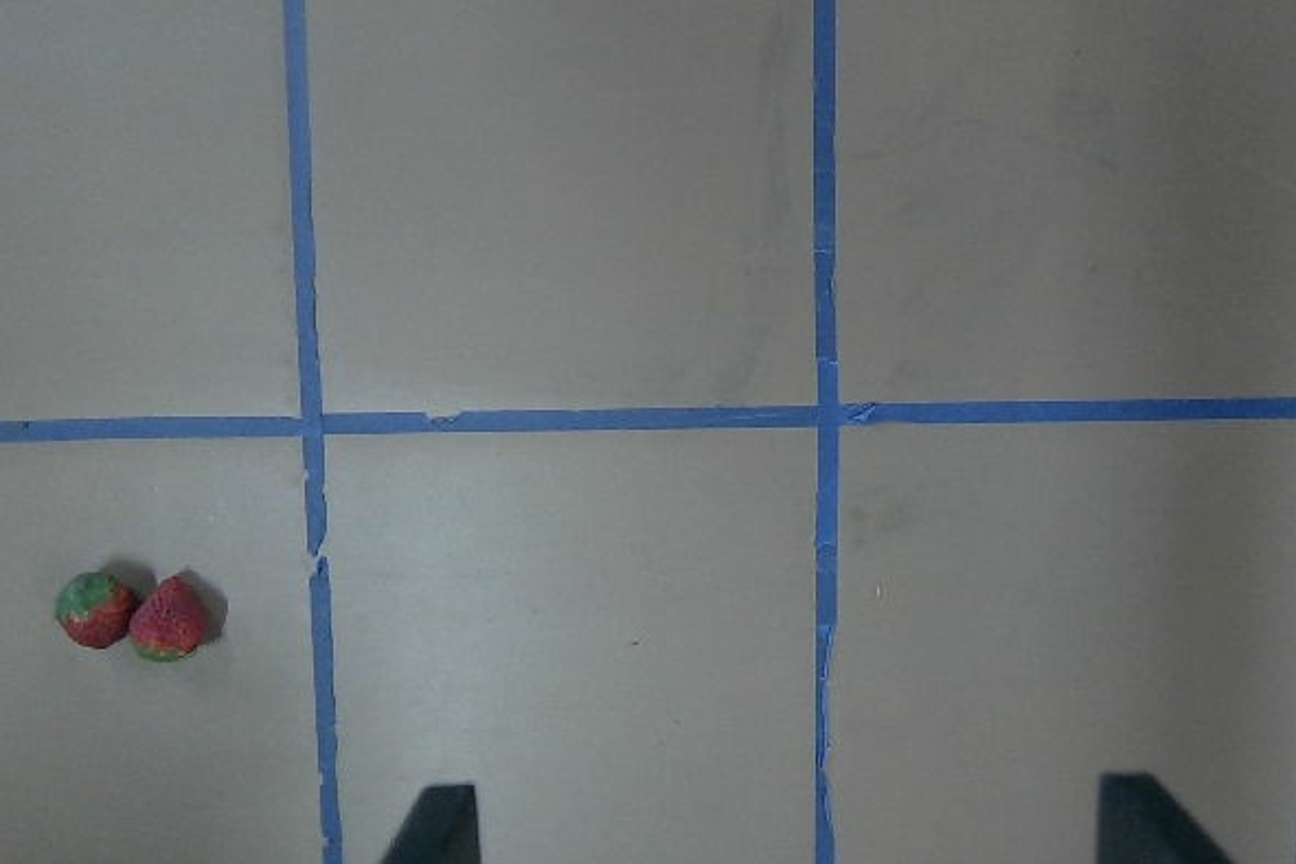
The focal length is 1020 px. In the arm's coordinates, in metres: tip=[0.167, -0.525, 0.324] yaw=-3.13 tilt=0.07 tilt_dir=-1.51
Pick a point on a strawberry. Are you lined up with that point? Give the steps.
Strawberry: at (167, 626)
Where the gripper would land: (741, 535)
Gap right in the picture ≈ -0.263 m
Gap up in the picture ≈ -0.033 m
Picture right, in the arm's axes = (cos(yaw), sin(yaw)) = (cos(-3.13), sin(-3.13)) = (-1.000, -0.012)
Picture up, in the arm's axes = (-sin(yaw), cos(yaw)) = (0.012, -1.000)
Move = gap right * picture right + gap up * picture up = -0.263 * (-1.000, -0.012) + (-0.033) * (0.012, -1.000) = (0.263, 0.036) m
New position = tip + move = (0.167, -0.525) + (0.263, 0.036) = (0.430, -0.489) m
Length of the move = sqrt(0.263^2 + 0.036^2) = 0.265 m
Lined up (within 0.02 m)? 0.265 >= 0.02, so no
